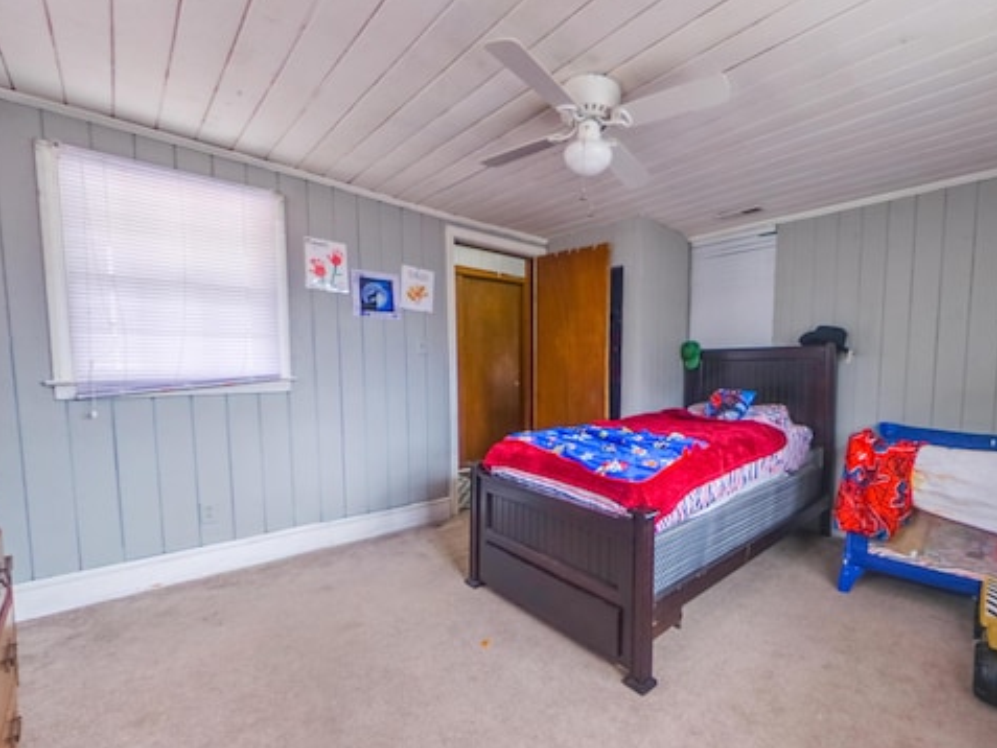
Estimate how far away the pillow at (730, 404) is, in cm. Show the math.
Edge pixels: (705, 403), (754, 405)
Physical span ≈ 34.4 cm
Span in pixels = √((754 − 705)² + (405 − 403)²) = 49 px
Focal length ≈ 480 px
Depth = focal length × physical span ÷ span in pixels = 480 × 34.4 ÷ 49 = 337.0 cm
